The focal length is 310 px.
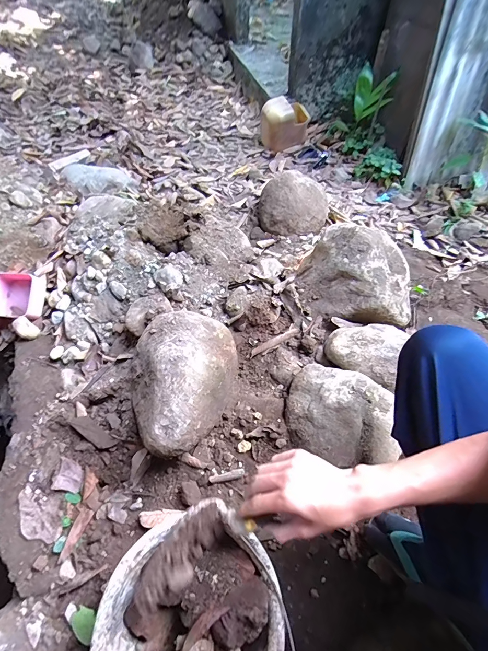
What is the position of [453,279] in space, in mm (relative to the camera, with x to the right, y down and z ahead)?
(694, -152, 1036)

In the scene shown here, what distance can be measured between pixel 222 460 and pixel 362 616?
34.8cm

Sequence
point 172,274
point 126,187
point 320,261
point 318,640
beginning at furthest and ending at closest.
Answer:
point 126,187, point 320,261, point 172,274, point 318,640

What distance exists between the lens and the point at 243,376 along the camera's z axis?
2.553ft

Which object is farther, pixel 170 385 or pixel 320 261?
pixel 320 261

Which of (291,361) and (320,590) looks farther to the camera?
(291,361)

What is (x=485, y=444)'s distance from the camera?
0.353m

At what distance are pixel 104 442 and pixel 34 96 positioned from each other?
1.897m

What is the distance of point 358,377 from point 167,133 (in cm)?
154.3

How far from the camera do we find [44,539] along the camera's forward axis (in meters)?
0.546

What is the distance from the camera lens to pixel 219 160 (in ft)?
4.876

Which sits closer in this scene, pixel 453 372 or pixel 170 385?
pixel 453 372

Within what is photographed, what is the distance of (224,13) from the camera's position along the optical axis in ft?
6.395

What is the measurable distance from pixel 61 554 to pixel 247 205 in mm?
1205

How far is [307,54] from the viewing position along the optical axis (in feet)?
4.587

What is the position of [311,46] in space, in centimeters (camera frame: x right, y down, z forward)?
(29.6, -122.7, 137.6)

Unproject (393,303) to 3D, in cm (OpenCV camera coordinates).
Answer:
(38.9, -5.6, 81.4)

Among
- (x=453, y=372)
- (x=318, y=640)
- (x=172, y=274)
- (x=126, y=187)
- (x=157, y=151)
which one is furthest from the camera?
(x=157, y=151)

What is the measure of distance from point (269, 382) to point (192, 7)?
2514 millimetres

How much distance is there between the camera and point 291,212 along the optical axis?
1.079 m

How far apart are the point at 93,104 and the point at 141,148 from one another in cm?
52.2

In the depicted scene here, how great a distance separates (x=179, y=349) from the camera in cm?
57.9

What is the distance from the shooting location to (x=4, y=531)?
559 millimetres
